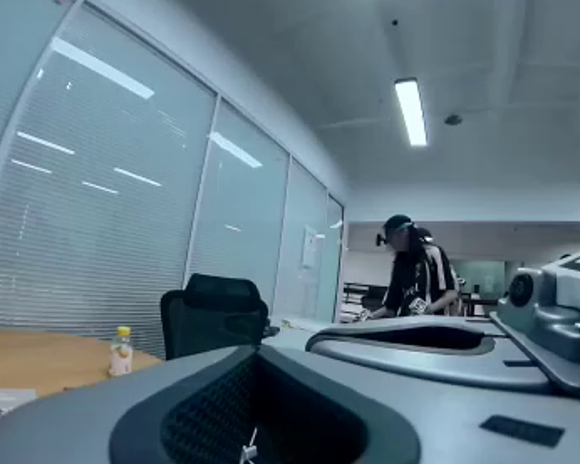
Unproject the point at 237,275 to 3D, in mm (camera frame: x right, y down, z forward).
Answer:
(-419, 353, 1980)

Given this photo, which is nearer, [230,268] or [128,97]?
[128,97]

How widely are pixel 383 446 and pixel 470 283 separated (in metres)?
4.590

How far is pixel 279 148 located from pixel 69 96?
1.933 metres

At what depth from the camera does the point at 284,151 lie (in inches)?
102.27

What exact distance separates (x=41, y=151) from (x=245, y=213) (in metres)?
1.495

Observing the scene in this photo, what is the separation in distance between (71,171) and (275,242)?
1.844 meters

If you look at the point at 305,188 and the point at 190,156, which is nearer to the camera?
the point at 190,156

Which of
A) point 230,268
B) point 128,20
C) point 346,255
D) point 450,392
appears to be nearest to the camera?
point 450,392

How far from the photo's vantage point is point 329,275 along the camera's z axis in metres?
3.821

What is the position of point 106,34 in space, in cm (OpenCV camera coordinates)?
(-96.7, -109.5, 93.7)

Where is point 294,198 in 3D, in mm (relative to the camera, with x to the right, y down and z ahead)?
(49, -371, 2791)

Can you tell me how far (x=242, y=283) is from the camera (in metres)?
1.177

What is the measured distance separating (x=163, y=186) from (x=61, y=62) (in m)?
0.876

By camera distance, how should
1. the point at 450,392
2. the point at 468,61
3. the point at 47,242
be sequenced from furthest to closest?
1. the point at 468,61
2. the point at 47,242
3. the point at 450,392

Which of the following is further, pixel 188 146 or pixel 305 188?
pixel 305 188

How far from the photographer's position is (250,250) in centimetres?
212.4

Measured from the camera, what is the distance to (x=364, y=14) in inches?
82.55

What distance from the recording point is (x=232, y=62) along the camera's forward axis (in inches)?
73.46

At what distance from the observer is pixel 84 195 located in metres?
0.972

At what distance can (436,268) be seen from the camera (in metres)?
1.247

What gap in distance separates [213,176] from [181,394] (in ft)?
5.908

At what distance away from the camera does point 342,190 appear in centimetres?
429.5
